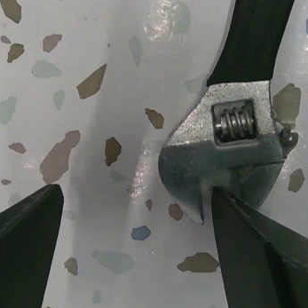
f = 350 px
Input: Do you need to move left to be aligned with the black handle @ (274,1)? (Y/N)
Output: N.
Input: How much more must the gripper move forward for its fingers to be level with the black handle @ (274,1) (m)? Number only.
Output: 0.039
